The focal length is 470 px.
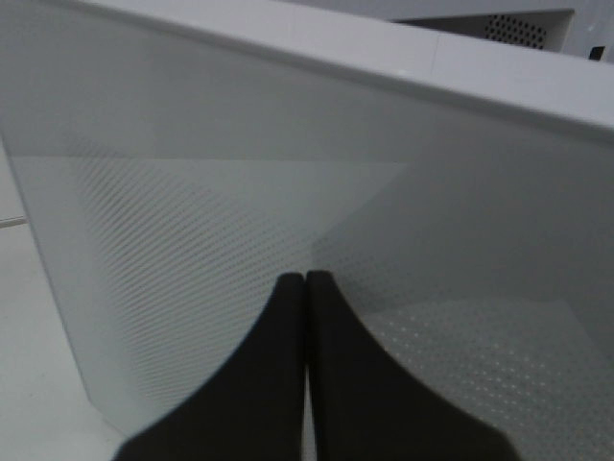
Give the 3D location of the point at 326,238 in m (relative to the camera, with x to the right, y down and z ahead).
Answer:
(0.005, 0.007, 0.121)

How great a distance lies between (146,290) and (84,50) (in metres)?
0.092

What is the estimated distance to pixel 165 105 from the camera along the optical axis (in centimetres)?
13.2

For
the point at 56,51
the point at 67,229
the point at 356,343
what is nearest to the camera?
the point at 356,343

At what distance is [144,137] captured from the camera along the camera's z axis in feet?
0.474

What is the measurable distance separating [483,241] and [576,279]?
1.8 centimetres

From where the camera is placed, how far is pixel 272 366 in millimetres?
77

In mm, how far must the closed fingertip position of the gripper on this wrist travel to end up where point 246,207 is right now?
38

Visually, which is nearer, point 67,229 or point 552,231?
point 552,231

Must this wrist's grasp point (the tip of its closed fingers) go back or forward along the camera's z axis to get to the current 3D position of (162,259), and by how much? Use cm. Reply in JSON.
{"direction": "forward", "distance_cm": 5.0}

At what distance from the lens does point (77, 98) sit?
0.155m

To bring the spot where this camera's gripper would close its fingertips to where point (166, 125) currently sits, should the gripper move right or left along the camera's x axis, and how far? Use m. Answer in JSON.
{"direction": "left", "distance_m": 0.040}

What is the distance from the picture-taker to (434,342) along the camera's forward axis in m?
0.116

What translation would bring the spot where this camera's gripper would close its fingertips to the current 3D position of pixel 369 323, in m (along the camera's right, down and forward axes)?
(0.017, -0.002, 0.004)

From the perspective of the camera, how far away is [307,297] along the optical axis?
0.351 ft

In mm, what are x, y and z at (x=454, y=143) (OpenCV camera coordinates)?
(29, -13, 92)

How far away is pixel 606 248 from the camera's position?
0.085 metres

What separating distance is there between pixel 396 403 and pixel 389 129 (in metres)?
0.054

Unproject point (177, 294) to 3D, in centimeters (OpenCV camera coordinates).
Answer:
(-4.7, 3.1, 17.6)

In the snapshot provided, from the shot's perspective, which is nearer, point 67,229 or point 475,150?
point 475,150

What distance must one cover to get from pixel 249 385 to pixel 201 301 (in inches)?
3.98

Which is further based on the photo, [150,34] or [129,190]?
[129,190]

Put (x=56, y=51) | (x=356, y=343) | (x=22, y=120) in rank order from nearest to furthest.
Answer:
(x=356, y=343) < (x=56, y=51) < (x=22, y=120)

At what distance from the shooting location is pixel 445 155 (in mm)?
94

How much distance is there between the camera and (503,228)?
0.093m

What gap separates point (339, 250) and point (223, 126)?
44mm
